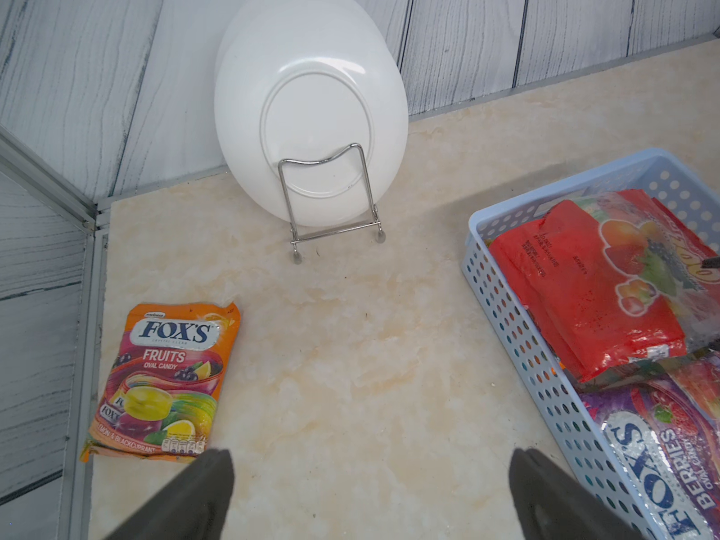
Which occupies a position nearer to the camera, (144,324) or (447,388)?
(447,388)

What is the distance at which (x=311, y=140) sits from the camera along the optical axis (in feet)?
1.001

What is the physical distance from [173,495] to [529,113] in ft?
1.972

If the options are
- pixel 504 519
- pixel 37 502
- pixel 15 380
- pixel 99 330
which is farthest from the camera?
pixel 99 330

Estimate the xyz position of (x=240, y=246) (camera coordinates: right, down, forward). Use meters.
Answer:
(-0.159, -0.028, 0.408)

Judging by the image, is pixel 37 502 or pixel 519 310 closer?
pixel 519 310

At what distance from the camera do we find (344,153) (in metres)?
0.310

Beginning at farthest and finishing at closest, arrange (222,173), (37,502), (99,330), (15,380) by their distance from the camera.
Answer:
(222,173), (99,330), (15,380), (37,502)

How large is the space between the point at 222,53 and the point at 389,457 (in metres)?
0.389

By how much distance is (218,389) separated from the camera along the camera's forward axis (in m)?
0.315

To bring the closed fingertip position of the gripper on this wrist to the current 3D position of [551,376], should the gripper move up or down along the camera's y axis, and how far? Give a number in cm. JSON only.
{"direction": "down", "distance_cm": 3.3}

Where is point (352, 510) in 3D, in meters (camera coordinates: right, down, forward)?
(-0.007, 0.211, 0.273)

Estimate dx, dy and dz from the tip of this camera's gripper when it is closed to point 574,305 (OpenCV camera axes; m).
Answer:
(0.171, -0.028, 0.147)

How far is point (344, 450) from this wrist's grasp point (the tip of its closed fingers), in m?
0.233

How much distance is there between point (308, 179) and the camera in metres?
0.324

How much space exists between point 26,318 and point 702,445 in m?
0.679

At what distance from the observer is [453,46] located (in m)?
0.444

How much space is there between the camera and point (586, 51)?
1.723 ft

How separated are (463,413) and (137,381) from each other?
0.339 m

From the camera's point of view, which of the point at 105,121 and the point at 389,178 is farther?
the point at 105,121

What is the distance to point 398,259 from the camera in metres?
0.388

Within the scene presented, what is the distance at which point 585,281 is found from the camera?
0.792 feet

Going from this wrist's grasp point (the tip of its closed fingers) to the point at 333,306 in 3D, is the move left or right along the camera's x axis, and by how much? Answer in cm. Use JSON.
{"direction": "left", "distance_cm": 3.2}

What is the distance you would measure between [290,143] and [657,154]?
1.306ft

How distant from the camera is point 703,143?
0.455 meters

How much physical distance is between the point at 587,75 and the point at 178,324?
0.727 metres

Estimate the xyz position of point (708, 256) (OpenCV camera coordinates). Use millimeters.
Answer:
(289, -11, 249)
